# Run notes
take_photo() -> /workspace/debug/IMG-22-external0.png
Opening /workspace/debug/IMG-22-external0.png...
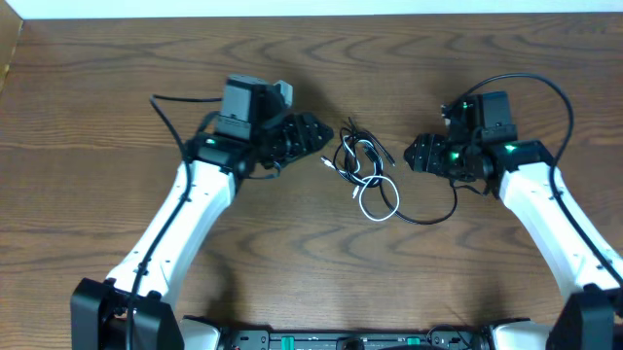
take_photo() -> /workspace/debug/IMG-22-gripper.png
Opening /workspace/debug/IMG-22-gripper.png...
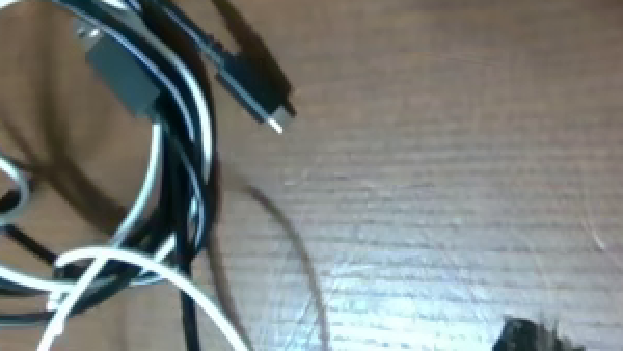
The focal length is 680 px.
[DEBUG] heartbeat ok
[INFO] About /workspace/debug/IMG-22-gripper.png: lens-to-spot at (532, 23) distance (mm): 184
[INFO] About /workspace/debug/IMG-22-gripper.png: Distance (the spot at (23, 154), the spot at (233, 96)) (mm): 94
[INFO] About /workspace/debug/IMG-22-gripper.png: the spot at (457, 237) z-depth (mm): 198
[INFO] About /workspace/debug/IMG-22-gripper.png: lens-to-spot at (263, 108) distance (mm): 204
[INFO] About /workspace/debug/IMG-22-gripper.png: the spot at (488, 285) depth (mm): 197
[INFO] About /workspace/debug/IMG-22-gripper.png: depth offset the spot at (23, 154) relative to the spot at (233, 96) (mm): 37
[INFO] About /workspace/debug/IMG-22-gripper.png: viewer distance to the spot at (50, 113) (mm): 238
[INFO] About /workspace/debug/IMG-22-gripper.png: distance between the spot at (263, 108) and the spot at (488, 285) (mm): 82
